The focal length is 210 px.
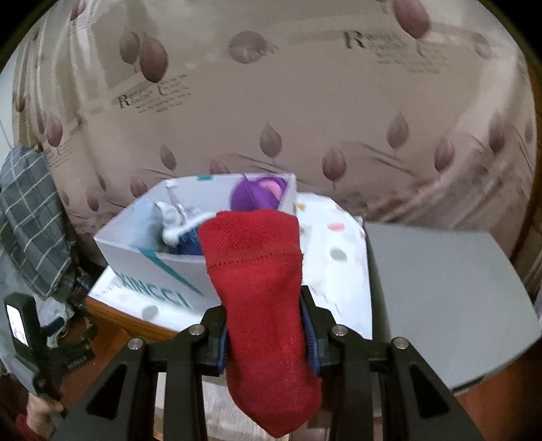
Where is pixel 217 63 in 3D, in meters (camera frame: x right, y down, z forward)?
(-0.106, -0.361, 0.320)

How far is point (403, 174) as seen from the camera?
1.322ft

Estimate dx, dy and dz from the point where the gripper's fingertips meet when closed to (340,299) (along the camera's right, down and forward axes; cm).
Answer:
(10.2, 5.4, 14.1)

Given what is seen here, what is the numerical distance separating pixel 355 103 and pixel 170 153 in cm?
47.2

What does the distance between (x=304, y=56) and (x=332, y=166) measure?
259 mm

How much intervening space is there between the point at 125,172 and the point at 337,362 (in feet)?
2.300

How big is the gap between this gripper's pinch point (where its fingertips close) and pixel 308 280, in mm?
186

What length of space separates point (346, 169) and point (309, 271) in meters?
0.275

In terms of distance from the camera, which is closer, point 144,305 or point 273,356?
point 273,356

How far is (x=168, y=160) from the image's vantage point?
51.2 cm

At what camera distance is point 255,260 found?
0.299 ft

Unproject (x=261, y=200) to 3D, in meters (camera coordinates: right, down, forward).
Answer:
(-0.007, -0.043, 0.265)

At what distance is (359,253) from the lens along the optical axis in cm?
35.8

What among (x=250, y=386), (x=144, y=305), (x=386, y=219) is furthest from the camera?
(x=386, y=219)

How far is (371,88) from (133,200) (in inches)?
28.83

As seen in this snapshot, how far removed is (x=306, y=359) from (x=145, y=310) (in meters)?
0.294

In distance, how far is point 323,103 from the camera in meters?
0.355

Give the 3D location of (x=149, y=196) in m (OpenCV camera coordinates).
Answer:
(-0.242, -0.079, 0.376)

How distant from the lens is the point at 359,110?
1.129 feet

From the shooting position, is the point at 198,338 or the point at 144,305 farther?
the point at 144,305

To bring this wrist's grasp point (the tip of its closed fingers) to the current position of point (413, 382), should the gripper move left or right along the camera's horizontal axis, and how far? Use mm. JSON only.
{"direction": "right", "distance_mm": 53}

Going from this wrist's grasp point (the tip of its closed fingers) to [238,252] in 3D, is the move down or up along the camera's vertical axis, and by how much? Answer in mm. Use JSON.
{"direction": "up", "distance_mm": 28}

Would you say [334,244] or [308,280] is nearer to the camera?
[308,280]

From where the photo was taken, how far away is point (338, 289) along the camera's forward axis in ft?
0.925

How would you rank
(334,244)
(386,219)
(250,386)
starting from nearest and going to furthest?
(250,386) < (334,244) < (386,219)

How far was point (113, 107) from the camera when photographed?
39.1 centimetres

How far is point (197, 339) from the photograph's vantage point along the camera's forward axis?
7.1 centimetres
